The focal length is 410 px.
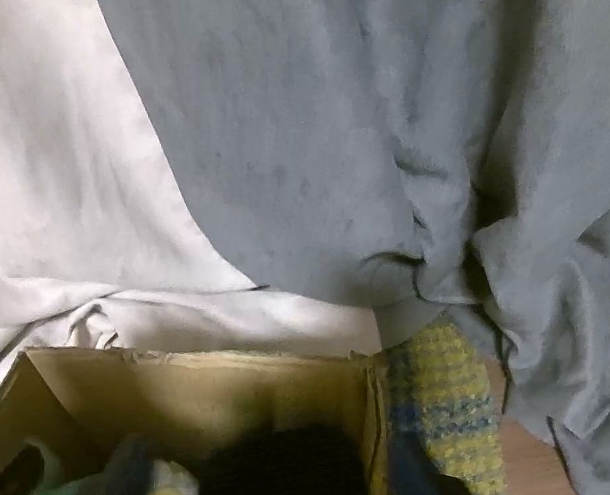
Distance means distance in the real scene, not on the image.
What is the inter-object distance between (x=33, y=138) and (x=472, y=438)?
0.420 metres

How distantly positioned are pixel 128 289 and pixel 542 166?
0.356 meters

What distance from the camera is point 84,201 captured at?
0.286 m

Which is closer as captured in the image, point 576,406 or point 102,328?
point 576,406

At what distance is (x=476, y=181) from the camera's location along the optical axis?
0.929ft

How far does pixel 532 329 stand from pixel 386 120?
214 mm

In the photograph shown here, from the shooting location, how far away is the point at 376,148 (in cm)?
23.5

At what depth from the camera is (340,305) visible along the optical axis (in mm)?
381

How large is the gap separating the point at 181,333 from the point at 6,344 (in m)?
0.197

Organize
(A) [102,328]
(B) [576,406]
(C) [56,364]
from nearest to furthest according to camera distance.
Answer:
(C) [56,364], (B) [576,406], (A) [102,328]

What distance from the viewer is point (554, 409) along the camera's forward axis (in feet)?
0.924

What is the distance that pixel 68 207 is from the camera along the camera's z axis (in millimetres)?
275

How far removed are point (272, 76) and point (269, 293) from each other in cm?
22.6

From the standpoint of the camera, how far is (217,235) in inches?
14.26

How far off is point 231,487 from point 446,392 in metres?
0.221

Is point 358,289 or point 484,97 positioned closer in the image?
point 484,97

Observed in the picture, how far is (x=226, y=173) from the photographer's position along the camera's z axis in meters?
0.296

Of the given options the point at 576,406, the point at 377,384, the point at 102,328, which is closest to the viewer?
the point at 377,384

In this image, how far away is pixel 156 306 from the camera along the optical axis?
37.9cm

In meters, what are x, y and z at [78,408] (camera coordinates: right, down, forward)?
(-0.165, 0.112, 0.251)

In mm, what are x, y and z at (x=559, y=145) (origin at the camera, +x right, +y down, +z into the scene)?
(128, -58, 177)

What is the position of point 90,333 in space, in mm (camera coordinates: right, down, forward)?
(-230, 85, 393)
